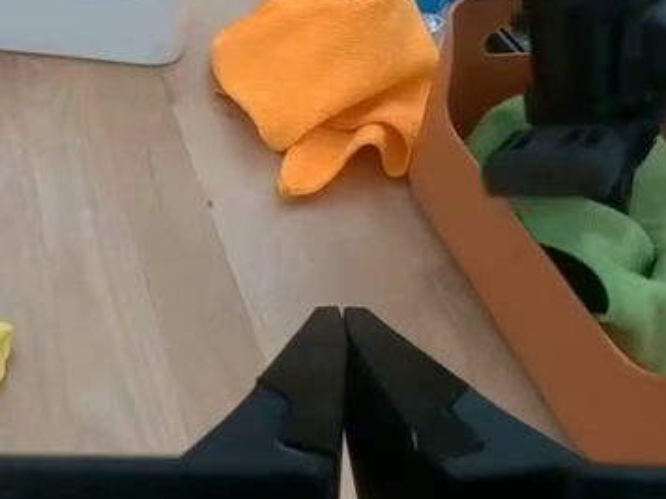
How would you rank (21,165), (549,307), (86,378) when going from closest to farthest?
(86,378), (549,307), (21,165)

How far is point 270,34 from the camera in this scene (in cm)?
39.6

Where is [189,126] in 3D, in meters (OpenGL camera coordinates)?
(-0.095, 0.081, -0.392)

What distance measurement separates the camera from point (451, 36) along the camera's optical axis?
319 mm

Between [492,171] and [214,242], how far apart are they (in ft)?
0.506

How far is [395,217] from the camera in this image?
0.390 meters

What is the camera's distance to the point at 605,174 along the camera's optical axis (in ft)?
0.869

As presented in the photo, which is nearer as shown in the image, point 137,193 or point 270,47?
point 137,193

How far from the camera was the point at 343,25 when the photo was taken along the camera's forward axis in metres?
0.399

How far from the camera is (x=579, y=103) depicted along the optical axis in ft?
0.961

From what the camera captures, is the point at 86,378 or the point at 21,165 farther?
the point at 21,165

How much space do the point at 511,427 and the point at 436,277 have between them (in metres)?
0.303

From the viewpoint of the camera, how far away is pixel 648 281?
288 millimetres

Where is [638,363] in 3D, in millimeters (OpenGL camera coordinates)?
(135, -50, -281)

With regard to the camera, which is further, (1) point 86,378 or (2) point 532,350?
(2) point 532,350

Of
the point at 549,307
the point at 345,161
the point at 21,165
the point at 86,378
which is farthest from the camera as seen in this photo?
the point at 345,161

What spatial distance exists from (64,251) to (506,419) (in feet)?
0.950

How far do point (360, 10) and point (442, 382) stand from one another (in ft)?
1.223

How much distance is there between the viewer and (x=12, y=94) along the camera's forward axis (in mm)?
368

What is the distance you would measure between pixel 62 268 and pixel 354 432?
256 mm

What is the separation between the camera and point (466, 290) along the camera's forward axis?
1.207 ft

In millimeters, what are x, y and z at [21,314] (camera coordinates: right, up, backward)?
(-150, -32, -283)
